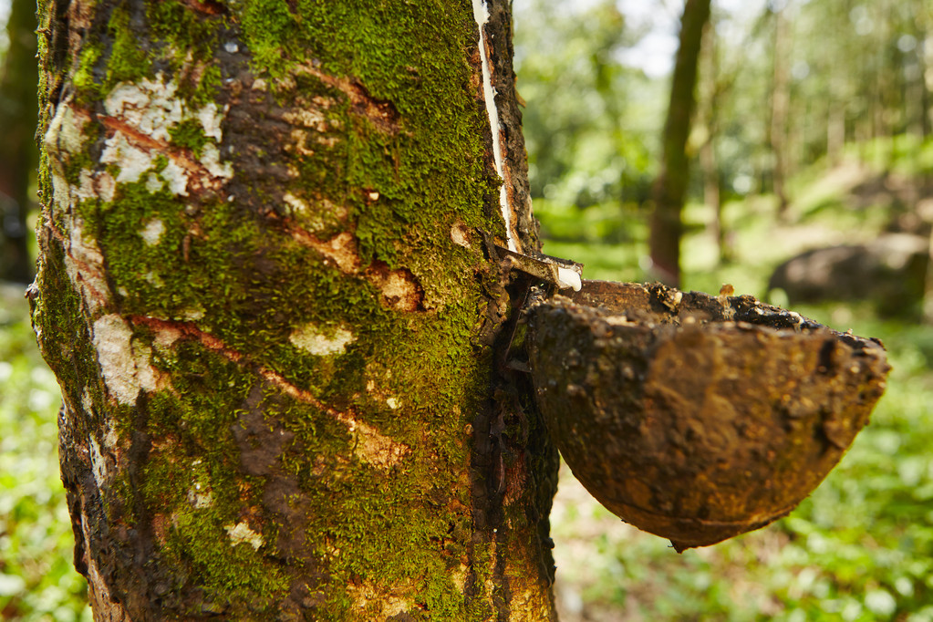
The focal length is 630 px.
From the viewpoint of this photo, the coconut shell bowl is 21.9 centimeters away.
The true width of the coconut shell bowl is 12.0 centimeters.
